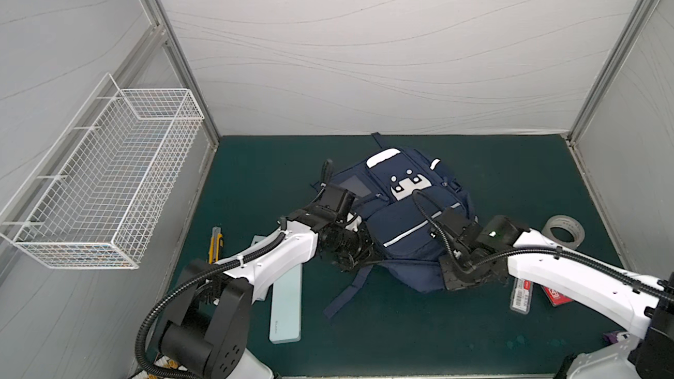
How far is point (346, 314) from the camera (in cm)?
86.2
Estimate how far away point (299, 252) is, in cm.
59.6
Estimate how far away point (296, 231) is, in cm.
60.8
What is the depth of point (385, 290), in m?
0.877
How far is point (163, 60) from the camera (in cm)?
100.1
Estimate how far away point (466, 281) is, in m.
0.694
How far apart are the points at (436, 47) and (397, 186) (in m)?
0.385
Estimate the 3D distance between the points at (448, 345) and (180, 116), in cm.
73.1
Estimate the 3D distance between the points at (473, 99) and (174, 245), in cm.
96.1
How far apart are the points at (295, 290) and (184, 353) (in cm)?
43.7
